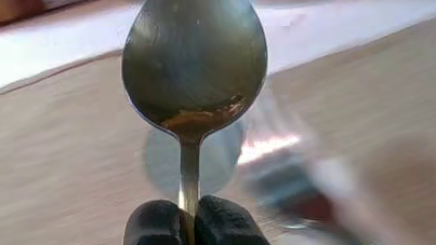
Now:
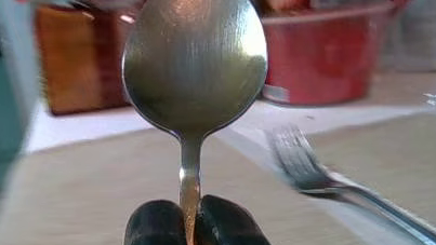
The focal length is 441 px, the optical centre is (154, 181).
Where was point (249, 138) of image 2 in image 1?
hidden
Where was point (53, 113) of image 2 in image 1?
out of view
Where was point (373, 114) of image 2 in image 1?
[385, 15]
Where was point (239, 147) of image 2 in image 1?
hidden
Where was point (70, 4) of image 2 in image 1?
out of view
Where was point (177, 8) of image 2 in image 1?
moved
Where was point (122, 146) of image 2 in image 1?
[34, 103]
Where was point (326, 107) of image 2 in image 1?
[317, 0]
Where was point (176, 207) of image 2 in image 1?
on the gripper
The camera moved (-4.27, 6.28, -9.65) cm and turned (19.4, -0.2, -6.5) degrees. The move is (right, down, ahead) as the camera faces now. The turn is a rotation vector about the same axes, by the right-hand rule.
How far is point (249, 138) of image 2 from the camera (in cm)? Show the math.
Same point in image 1: hidden, so can't triangulate
Depth ≈ 33.9 cm
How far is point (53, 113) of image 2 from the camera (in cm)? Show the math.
Same point in image 1: out of view, so can't triangulate
Depth ≈ 48.6 cm
